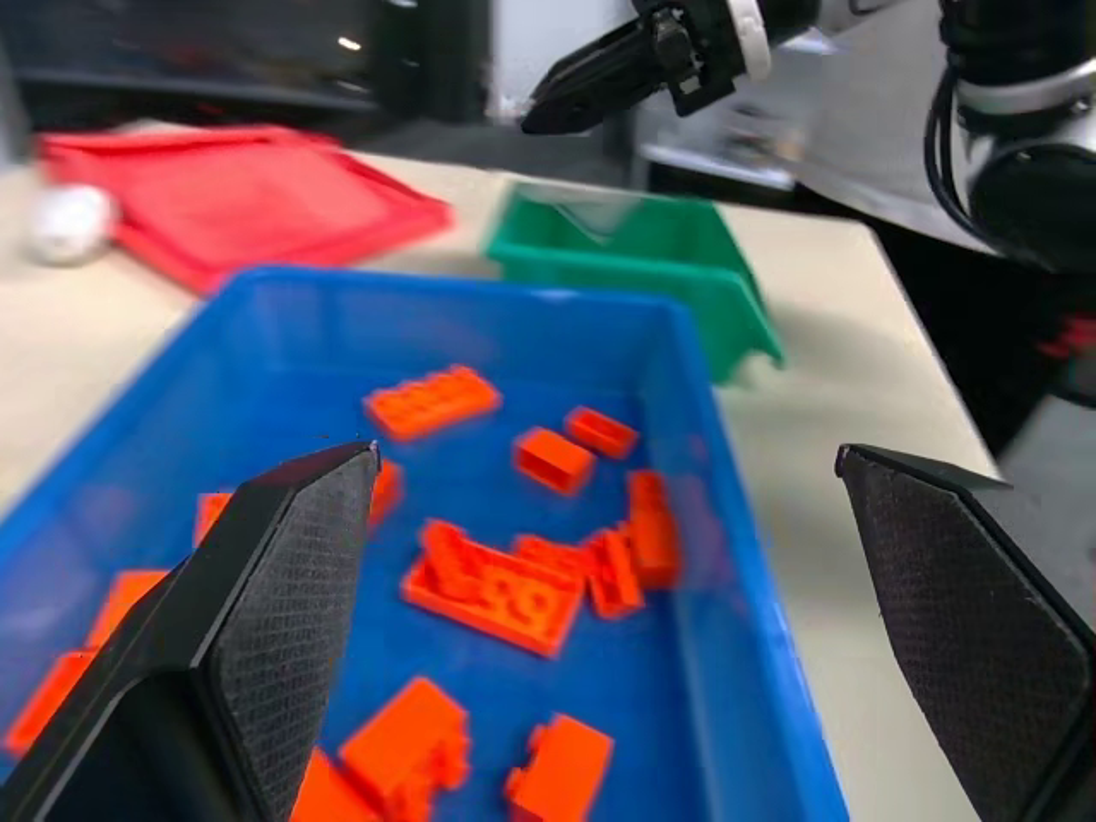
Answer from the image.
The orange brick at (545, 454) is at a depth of 30.6cm.
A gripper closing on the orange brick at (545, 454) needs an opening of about 2.4cm.
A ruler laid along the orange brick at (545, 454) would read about 3.8cm.
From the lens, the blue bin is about 23.0cm away.
